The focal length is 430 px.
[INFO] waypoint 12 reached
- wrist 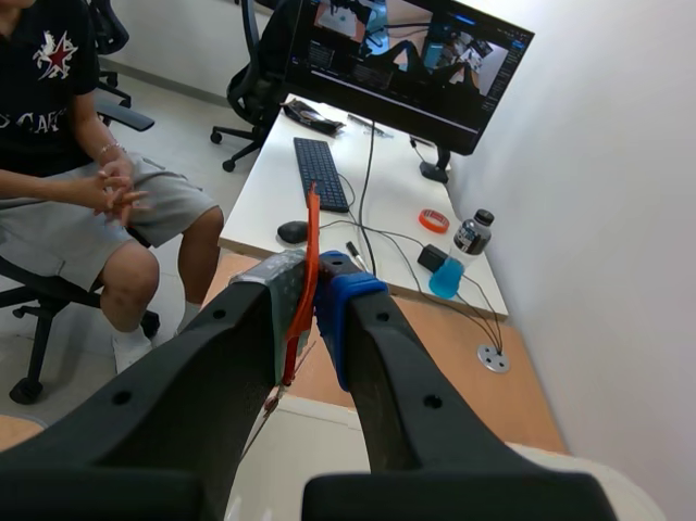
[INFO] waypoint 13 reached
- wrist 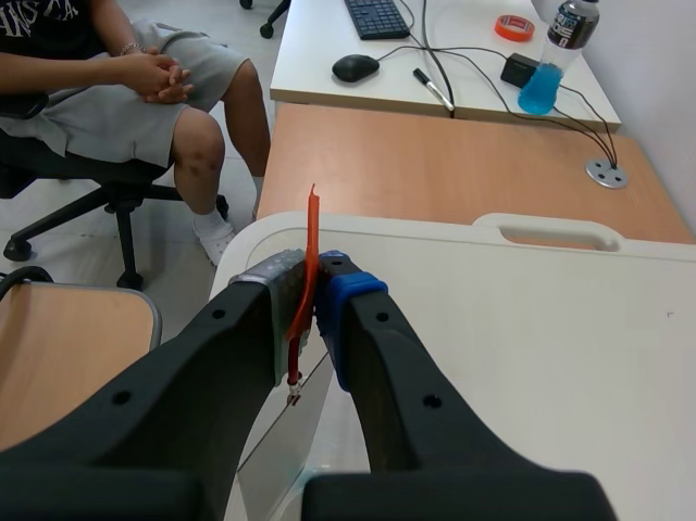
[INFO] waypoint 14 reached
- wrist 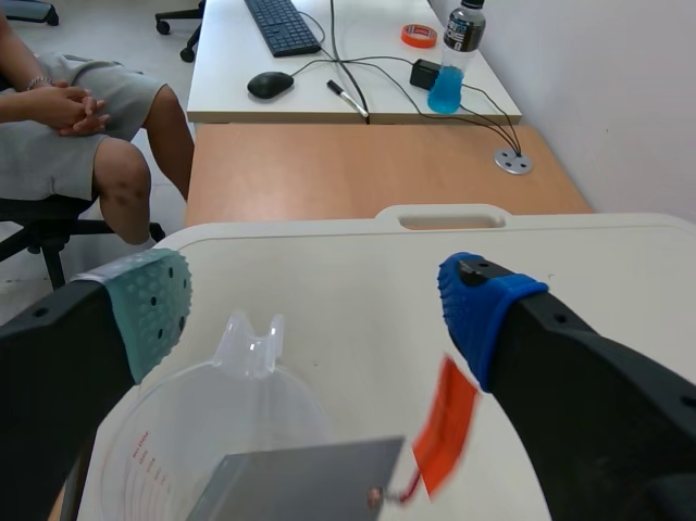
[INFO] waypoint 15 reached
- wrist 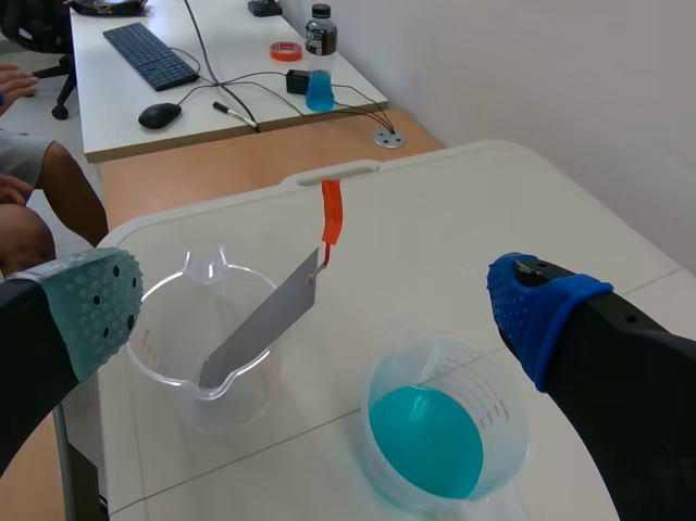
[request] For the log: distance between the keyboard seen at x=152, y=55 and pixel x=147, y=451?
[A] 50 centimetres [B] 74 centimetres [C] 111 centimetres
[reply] C
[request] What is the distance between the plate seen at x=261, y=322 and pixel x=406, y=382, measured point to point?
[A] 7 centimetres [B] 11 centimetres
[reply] B
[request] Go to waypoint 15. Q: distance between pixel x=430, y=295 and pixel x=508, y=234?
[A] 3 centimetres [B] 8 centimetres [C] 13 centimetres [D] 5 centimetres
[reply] C
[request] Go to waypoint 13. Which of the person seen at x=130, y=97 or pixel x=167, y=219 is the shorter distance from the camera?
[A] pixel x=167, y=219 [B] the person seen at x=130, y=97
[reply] B
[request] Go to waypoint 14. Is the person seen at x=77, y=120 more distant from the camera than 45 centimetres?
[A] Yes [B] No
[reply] A
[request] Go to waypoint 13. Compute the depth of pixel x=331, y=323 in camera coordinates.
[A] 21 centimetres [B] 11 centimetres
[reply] B
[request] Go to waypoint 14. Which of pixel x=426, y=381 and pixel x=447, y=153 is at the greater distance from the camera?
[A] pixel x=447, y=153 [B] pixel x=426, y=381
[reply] A
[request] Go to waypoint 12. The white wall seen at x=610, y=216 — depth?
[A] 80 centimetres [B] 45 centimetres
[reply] A
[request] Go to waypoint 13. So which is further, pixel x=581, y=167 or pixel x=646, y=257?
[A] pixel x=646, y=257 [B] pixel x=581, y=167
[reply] B
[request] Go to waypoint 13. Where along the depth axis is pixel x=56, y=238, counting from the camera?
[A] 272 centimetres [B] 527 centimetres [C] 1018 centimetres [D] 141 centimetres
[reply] D
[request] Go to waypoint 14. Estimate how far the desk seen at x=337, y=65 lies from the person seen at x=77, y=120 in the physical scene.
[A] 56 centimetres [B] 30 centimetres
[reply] A
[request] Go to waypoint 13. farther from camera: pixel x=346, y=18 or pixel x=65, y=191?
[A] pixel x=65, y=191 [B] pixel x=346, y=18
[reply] A
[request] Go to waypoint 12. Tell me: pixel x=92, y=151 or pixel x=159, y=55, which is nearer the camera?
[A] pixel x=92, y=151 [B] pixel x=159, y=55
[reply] A
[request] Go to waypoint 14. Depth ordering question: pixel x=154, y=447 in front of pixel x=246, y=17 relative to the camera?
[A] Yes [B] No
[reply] A
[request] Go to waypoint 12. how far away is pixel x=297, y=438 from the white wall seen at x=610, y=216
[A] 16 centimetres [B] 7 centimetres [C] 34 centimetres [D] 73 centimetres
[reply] D
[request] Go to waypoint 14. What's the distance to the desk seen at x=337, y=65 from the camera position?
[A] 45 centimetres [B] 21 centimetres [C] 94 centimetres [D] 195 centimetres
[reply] C
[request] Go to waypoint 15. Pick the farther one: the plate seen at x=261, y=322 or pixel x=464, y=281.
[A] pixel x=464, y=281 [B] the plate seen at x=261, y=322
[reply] A
